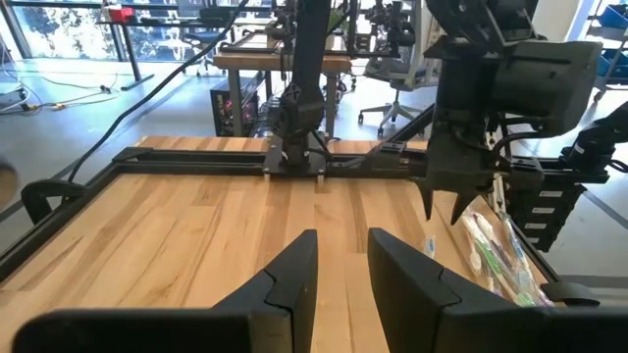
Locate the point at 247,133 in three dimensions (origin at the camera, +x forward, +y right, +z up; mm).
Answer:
(2160, -464, 310)

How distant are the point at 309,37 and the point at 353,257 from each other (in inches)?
13.60

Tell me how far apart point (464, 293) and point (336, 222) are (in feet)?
1.537

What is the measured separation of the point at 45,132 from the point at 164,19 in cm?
192.6

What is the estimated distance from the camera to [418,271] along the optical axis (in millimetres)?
73

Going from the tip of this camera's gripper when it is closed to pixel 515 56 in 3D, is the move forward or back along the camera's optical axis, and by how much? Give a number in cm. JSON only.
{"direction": "forward", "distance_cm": 17.2}

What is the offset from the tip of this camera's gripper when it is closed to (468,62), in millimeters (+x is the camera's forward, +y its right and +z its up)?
(199, 139, 134)

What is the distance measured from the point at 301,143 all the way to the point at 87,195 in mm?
395

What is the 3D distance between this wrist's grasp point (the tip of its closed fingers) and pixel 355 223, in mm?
424

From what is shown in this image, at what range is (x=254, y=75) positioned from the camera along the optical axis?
252.4 centimetres

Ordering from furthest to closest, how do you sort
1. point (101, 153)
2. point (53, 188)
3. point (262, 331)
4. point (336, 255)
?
point (101, 153), point (53, 188), point (336, 255), point (262, 331)

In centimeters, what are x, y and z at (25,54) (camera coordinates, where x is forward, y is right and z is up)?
(432.1, -399.5, 171.9)

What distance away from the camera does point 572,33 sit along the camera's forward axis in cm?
364.2

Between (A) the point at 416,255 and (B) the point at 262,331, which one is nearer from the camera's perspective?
(B) the point at 262,331

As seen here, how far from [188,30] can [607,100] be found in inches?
201.13

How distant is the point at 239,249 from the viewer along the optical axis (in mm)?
470

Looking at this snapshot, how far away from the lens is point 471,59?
1.002ft

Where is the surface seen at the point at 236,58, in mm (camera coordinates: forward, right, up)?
(1763, -440, 675)

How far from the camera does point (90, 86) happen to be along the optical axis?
3.925m

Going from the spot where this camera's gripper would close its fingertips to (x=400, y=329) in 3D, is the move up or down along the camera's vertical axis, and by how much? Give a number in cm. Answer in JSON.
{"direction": "down", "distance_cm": 1.8}

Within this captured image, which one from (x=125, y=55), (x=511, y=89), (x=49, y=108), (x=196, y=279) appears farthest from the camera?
(x=125, y=55)

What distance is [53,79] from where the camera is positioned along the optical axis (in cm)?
409.2

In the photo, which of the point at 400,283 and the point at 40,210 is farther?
the point at 40,210

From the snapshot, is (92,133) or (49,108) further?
(49,108)

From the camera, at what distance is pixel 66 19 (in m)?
4.116

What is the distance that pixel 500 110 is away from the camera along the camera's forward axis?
0.995ft

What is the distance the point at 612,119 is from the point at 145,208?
85.7cm
